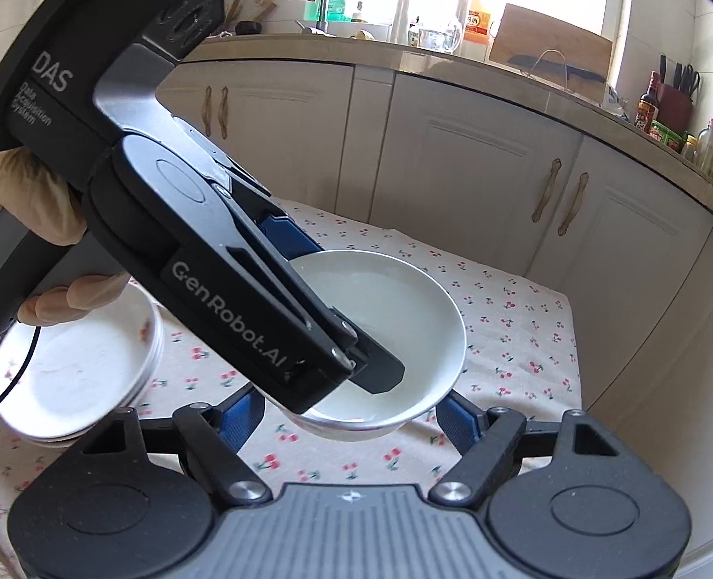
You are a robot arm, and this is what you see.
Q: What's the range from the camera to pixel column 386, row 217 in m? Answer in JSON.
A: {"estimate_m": 0.777}
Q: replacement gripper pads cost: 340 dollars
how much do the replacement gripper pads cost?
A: 340 dollars
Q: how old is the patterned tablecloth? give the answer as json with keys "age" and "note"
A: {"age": null, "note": "can't tell the tablecloth's age from a photo"}
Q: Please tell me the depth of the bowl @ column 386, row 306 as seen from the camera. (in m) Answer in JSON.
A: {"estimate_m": 0.183}
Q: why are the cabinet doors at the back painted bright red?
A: they aren't red, the cabinet doors are a pale off-white.
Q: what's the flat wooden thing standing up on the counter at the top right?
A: it looks like a wooden cutting board.
